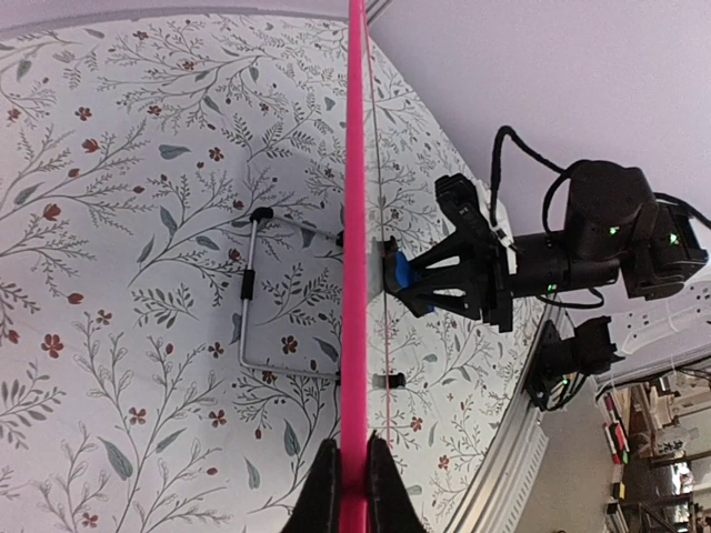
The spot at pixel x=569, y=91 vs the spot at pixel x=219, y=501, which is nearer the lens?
The spot at pixel x=219, y=501
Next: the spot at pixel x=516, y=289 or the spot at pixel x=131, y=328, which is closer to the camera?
The spot at pixel x=131, y=328
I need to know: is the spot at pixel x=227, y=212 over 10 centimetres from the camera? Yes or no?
Yes
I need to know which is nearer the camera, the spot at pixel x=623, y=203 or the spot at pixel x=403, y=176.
The spot at pixel x=623, y=203
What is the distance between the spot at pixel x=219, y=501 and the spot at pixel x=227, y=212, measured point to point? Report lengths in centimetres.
24.9 centimetres
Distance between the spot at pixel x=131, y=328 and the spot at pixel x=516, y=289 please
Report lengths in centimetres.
31.3 centimetres
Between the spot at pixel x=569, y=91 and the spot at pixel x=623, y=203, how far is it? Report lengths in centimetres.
48.1 centimetres
